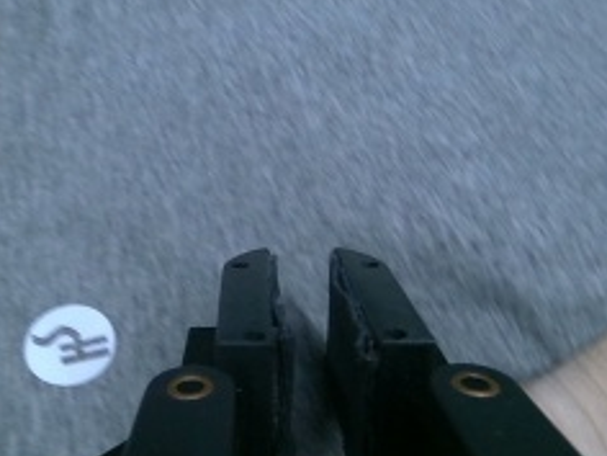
Of the two, the point at <394, 369> and the point at <291, 279>, the one nearest the camera is the point at <394, 369>.
The point at <24, 34> appears at a camera distance of 15.4 cm.
The real-world distance between the point at <335, 431> and the point at <181, 163> is approximately 6.4 cm.
The camera is separated from the point at <335, 431> by 9.3 cm.
From where the picture was taken, the point at <63, 240> is about 11.9 cm away.
The estimated depth of the point at <181, 163> from the camera is 12.1 cm.
